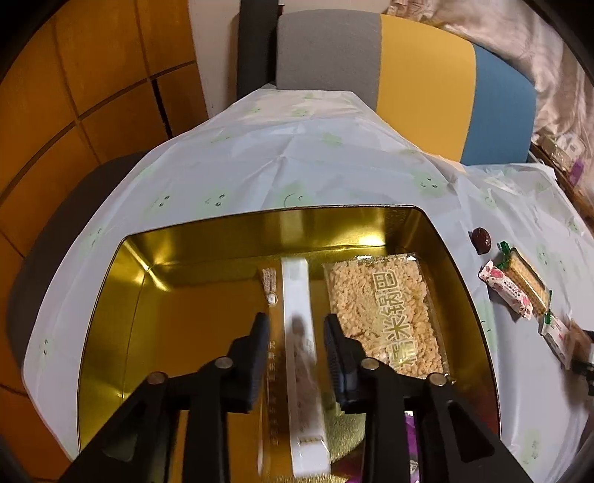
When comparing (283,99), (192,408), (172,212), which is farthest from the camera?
(283,99)

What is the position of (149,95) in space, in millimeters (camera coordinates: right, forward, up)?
(-532, 544, 606)

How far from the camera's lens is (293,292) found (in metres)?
0.161

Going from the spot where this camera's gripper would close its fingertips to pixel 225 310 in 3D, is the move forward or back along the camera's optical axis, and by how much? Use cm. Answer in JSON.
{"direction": "forward", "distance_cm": 4.0}

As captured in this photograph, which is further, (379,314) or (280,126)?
(280,126)

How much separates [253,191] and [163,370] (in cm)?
20.4

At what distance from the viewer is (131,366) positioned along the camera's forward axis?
14.0cm

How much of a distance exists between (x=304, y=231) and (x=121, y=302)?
0.552 feet

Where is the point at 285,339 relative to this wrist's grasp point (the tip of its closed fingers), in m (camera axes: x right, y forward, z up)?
(-0.006, 0.011, -0.016)

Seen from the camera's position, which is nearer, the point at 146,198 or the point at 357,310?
the point at 357,310

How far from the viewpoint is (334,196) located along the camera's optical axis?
23.9cm

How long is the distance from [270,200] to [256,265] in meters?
0.082

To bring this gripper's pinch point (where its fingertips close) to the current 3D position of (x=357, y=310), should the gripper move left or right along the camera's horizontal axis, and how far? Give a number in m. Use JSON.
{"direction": "right", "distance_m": 0.040}

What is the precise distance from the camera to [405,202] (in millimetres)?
230

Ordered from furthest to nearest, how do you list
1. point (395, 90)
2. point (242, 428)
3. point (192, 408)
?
1. point (395, 90)
2. point (242, 428)
3. point (192, 408)

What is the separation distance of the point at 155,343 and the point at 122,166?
1.407ft

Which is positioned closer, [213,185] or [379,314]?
[379,314]

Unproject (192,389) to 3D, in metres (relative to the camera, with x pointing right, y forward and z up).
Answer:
(-0.035, 0.064, -0.045)

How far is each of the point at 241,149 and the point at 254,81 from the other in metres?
0.640

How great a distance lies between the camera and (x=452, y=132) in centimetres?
58.3

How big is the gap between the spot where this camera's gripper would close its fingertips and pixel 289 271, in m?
0.050

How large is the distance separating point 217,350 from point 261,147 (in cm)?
28.6

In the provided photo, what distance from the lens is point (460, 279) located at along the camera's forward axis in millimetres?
121

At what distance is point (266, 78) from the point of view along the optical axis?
0.660 m

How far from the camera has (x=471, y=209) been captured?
0.226 metres

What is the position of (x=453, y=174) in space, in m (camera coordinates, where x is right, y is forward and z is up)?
(0.230, 0.256, 0.125)

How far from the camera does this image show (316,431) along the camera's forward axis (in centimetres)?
10.7
